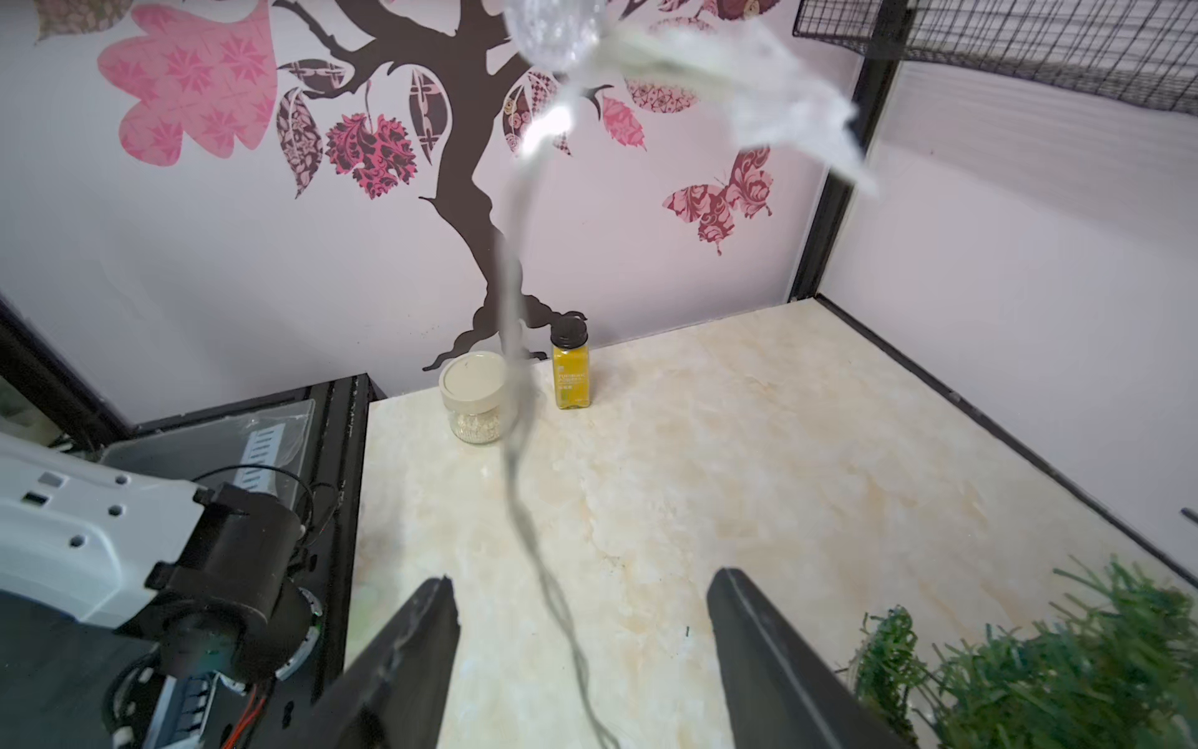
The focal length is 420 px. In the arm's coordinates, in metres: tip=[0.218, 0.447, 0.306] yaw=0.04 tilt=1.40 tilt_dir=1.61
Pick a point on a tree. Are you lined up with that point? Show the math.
Tree: at (1068, 666)
Spot straight below the gripper: below the image
Error right in the image ≈ 0.177 m
Error up in the image ≈ 0.017 m
Image right, in the arm's axes = (cos(yaw), sin(yaw)) = (cos(0.04), sin(0.04)) = (0.999, 0.040)
Image up, in the arm's axes = (-sin(yaw), cos(yaw)) = (-0.040, 0.999)
Move = error right × image right + error up × image up = 0.177 × (0.999, 0.040) + 0.017 × (-0.040, 0.999) = (0.176, 0.024) m
Target = tip + move = (0.218, 0.447) + (0.176, 0.024) = (0.394, 0.471) m
Length of the move = √(0.176² + 0.024²) = 0.178 m
Lined up (within 0.02 m)? 0.178 ≥ 0.02, so no
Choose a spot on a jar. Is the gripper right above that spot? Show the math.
Jar: at (472, 396)
Spot straight below the gripper: below the image
Error right in the image ≈ -0.128 m
Error up in the image ≈ 0.308 m
Image right, in the arm's axes = (cos(yaw), sin(yaw)) = (cos(0.04), sin(0.04)) = (0.999, 0.040)
Image up, in the arm's axes = (-sin(yaw), cos(yaw)) = (-0.040, 0.999)
Move = error right × image right + error up × image up = -0.128 × (0.999, 0.040) + 0.308 × (-0.040, 0.999) = (-0.140, 0.303) m
Target = tip + move = (0.218, 0.447) + (-0.140, 0.303) = (0.078, 0.750) m
Length of the move = √((-0.140)² + 0.303²) = 0.334 m
Lined up (within 0.02 m)? 0.334 ≥ 0.02, so no
